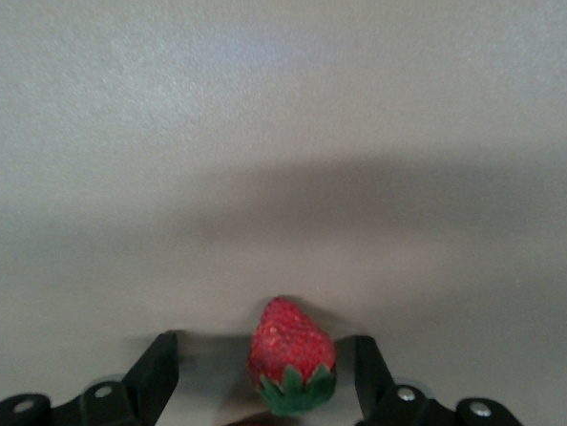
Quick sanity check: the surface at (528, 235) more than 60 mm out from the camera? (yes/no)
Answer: yes
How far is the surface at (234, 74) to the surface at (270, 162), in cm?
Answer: Somewhere around 3.3 cm.
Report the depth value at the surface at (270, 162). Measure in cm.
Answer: I'd estimate 13.4 cm.
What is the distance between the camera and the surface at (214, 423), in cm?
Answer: The camera is 15.9 cm from the surface at (214, 423).
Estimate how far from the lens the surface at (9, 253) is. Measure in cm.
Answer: Close to 14.7 cm.
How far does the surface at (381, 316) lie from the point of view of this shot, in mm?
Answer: About 144 mm.
